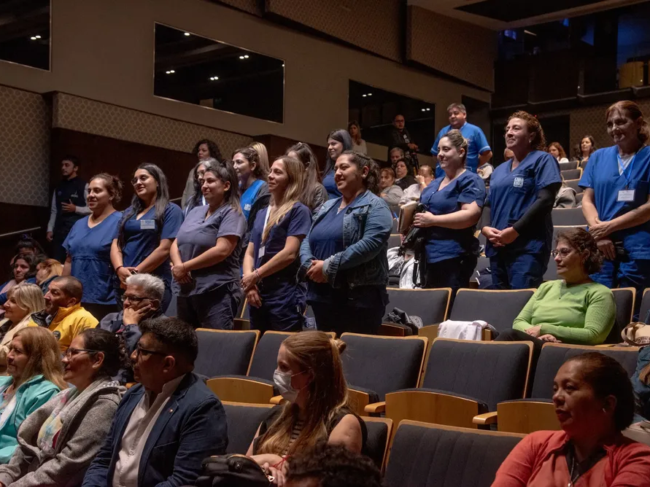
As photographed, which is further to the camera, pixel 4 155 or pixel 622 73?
pixel 622 73

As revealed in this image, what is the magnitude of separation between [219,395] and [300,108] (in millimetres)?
6318

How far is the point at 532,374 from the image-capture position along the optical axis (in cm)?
262

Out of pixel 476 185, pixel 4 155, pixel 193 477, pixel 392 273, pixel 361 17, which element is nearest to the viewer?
pixel 193 477

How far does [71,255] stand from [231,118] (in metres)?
4.29

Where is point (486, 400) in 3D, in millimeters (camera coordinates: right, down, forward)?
(527, 514, 2611)

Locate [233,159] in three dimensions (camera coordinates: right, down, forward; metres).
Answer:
(-0.52, -0.48, 4.55)

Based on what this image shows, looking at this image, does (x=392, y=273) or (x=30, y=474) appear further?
(x=392, y=273)

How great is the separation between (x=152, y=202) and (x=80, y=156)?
3141mm

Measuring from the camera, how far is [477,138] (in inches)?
232

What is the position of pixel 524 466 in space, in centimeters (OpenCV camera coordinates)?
(44, 49, 175)

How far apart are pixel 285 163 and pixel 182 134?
437 cm

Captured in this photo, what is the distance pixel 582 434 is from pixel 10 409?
1960 millimetres

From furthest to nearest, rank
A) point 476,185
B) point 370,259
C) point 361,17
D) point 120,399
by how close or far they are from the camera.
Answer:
point 361,17, point 476,185, point 370,259, point 120,399

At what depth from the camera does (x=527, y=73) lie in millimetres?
10960

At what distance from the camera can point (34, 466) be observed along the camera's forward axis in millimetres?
2543

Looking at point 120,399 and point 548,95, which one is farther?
point 548,95

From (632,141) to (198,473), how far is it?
230 centimetres

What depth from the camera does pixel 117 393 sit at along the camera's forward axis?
2.53 m

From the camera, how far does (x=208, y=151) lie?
5.53 metres

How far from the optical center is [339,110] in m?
9.40

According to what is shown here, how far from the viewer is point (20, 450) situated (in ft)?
8.53

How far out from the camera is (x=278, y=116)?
875 cm
